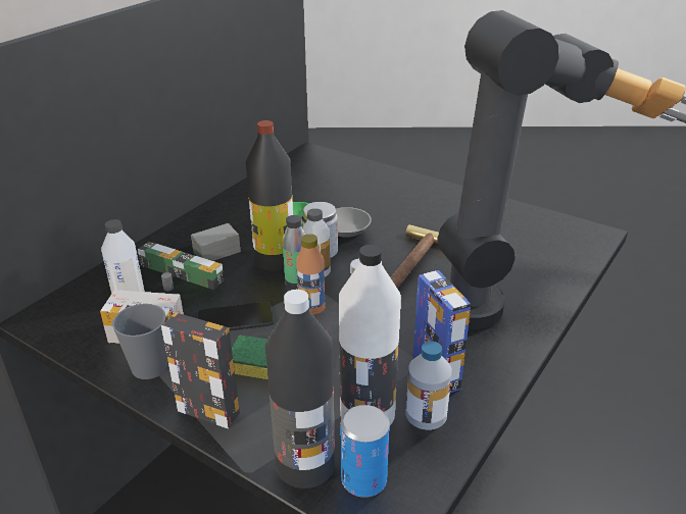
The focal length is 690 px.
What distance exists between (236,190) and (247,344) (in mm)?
641

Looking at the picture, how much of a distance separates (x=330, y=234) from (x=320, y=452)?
58.0 centimetres

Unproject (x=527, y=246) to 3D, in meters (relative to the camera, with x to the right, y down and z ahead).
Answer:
(0.401, -0.023, 1.517)

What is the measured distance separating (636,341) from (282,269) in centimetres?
135.1

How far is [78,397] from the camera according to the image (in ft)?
5.04

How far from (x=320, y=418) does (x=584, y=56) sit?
31.57 inches

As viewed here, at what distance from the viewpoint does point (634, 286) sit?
8.166 ft

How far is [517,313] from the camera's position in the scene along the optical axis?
1.32 m

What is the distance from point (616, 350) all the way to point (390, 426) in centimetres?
136.8

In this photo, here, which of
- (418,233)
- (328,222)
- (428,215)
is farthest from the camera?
(428,215)

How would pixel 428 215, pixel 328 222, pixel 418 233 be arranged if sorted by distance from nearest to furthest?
1. pixel 328 222
2. pixel 418 233
3. pixel 428 215

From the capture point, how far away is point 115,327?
1136 millimetres

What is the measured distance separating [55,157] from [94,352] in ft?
1.25

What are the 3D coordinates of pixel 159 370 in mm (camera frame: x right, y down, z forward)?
(-315, 196, 1176)

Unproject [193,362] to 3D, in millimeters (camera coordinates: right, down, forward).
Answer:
(-224, 158, 1027)

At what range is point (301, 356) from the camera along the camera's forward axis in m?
0.86

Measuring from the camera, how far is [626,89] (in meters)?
1.28

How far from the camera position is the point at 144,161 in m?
1.49

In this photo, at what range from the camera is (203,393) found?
105.7 cm

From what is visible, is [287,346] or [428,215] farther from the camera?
[428,215]

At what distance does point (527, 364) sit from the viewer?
47.38 inches

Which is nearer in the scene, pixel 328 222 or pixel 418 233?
pixel 328 222

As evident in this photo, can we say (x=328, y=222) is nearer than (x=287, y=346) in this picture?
No
